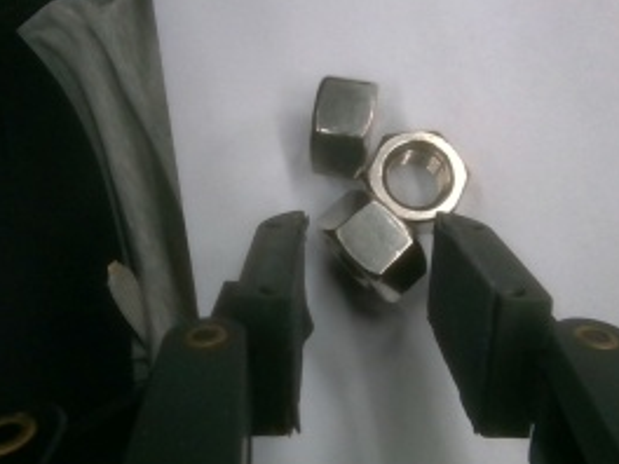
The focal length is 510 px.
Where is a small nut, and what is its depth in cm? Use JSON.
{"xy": [411, 148], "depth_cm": 11.4}
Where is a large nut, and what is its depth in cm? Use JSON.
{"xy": [373, 244], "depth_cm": 10.2}
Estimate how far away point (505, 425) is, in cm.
7.2
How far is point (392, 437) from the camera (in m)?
0.111
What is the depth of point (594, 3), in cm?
13.0
